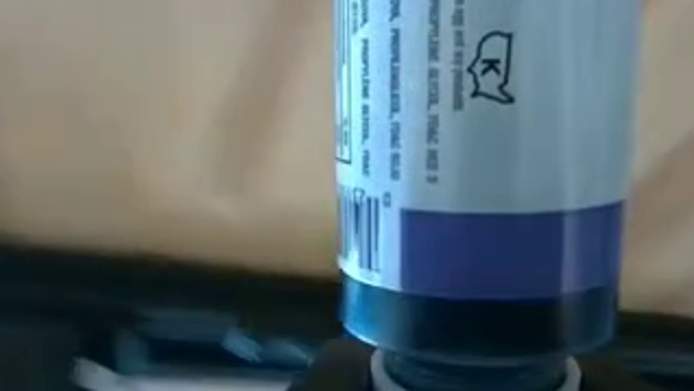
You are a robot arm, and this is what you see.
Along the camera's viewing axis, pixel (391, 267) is 0.078 m out.
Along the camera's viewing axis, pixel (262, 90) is 0.185 m out.
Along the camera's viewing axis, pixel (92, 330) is 0.246 m out.
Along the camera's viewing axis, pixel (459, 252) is 0.073 m out.
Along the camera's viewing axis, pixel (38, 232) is 0.238 m out.
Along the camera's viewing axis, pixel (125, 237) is 0.242 m out.
